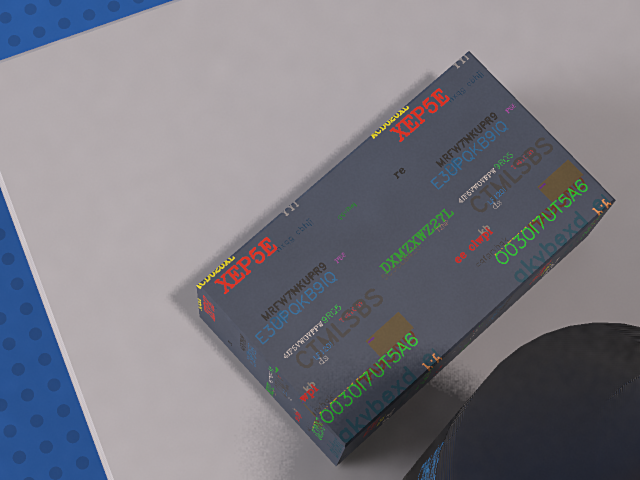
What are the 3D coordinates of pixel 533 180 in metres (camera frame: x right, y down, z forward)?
(0.072, -0.020, 0.548)

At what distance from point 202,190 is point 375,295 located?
9.2 centimetres

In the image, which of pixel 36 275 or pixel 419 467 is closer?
pixel 419 467

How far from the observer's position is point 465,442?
382 millimetres

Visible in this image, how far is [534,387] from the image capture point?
367 millimetres

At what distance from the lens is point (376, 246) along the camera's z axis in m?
0.539

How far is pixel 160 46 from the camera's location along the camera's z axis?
606 mm

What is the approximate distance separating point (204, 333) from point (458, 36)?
149mm

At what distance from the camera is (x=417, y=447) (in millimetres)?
572

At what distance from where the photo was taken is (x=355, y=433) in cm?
52.3

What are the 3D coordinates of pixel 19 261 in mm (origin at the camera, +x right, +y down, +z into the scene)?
(-242, 17, 1305)

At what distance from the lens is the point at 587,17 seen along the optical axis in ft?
2.028

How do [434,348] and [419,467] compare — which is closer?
[419,467]

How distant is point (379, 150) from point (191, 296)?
0.295 feet

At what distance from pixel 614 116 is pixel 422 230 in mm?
110

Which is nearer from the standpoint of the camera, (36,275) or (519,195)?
(519,195)

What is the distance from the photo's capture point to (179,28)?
23.96 inches

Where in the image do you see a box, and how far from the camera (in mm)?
(401, 256), 539 mm
